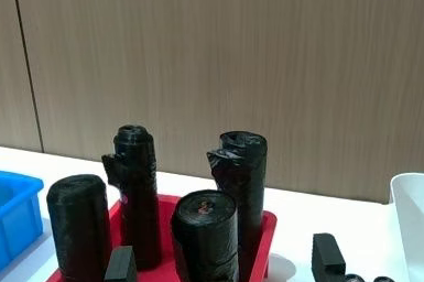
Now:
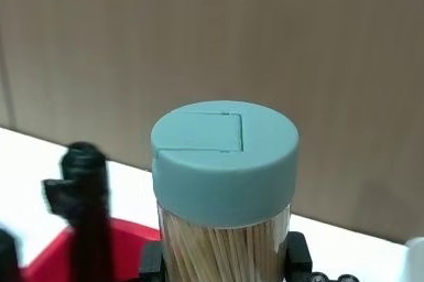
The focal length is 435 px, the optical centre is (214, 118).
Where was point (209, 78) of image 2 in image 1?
[216, 83]
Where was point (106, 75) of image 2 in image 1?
[127, 92]
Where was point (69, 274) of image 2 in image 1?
[123, 241]
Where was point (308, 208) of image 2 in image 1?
[306, 185]
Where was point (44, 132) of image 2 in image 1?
[72, 151]
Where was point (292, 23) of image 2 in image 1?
[280, 28]
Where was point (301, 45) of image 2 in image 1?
[288, 45]
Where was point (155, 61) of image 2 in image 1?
[169, 74]
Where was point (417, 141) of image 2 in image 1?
[391, 112]
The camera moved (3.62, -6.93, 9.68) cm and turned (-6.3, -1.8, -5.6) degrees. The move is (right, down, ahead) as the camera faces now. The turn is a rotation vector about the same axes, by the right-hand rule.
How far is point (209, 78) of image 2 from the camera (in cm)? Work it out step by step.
In image 1: (216, 83)
Lens distortion: small
Without the rotation = (216, 83) rotated by (6.3, 1.8, 5.6) degrees = (236, 35)
Parallax in y = 35 - 78 = -43 px
Pixels from centre = 35 - 118 = -83 px
Depth = (focal length * move down - pixels from centre * move ahead) / parallax = (435 * (-6.93) - (-83) * 9.68) / (-43) = (-3014.55 - (-803.44)) / (-43) = -2211.11 / (-43) = 51.4 cm
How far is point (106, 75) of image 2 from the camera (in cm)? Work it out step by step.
In image 1: (127, 92)
Lens distortion: small
Without the rotation = (127, 92) rotated by (6.3, 1.8, 5.6) degrees = (145, 36)
Parallax in x = 145 - 106 = 39 px
Pixels from centre = 145 - 214 = -69 px
Depth = (focal length * move right - pixels from centre * move ahead) / parallax = (435 * 3.62 - (-69) * 9.68) / 39 = (1574.7 - (-667.92)) / 39 = 2242.62 / 39 = 57.5 cm
